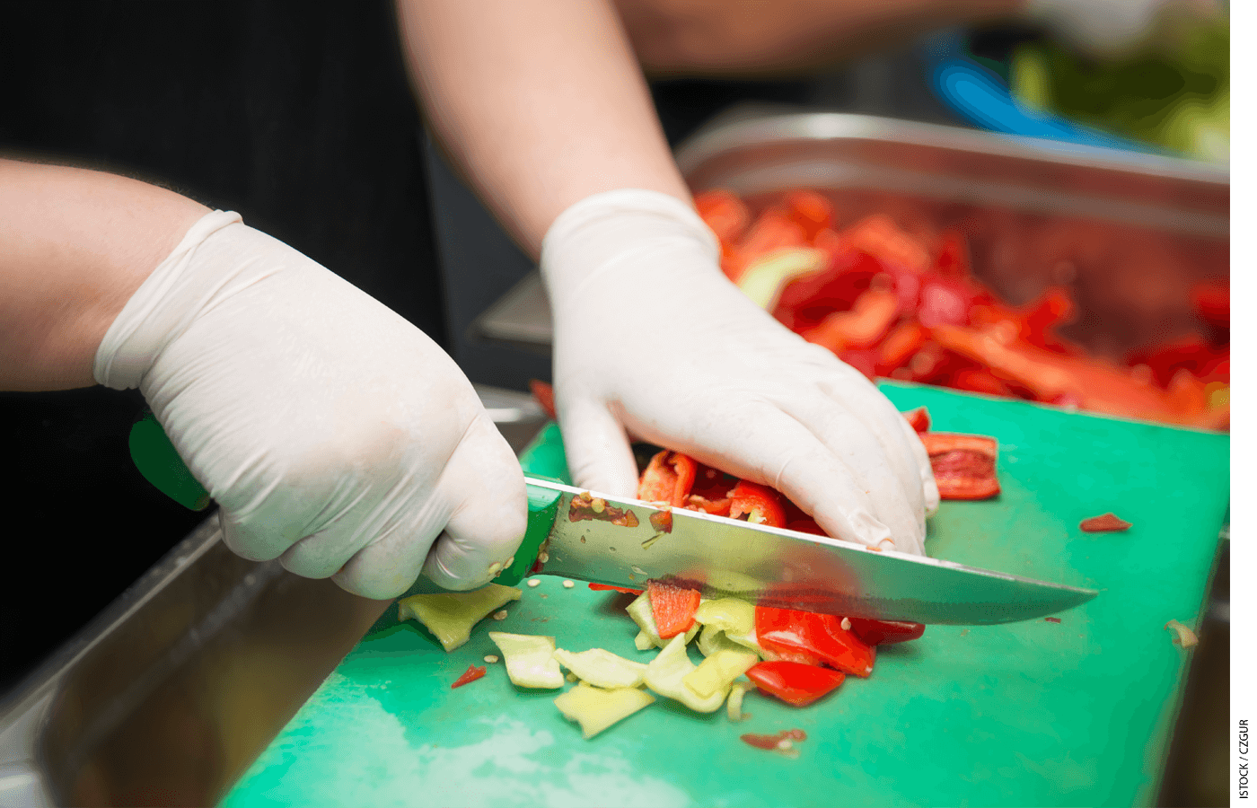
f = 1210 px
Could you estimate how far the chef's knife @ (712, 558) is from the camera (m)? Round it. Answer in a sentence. The chef's knife @ (712, 558) appears at a camera distance of 0.38 m.
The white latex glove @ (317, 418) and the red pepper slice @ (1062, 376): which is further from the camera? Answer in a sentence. Checking the white latex glove @ (317, 418) against the red pepper slice @ (1062, 376), the farther from the camera turns out to be the red pepper slice.
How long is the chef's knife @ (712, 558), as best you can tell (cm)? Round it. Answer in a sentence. At full length, the chef's knife @ (712, 558) measures close to 30 cm.
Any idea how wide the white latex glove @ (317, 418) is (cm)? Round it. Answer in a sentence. The real width of the white latex glove @ (317, 418) is roughly 8 cm.
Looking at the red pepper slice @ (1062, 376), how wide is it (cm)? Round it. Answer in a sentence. The breadth of the red pepper slice @ (1062, 376) is about 2 cm.
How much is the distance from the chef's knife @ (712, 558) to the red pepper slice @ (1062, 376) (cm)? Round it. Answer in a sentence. A string stretched from the chef's knife @ (712, 558) to the red pepper slice @ (1062, 376) would measure 24 cm.
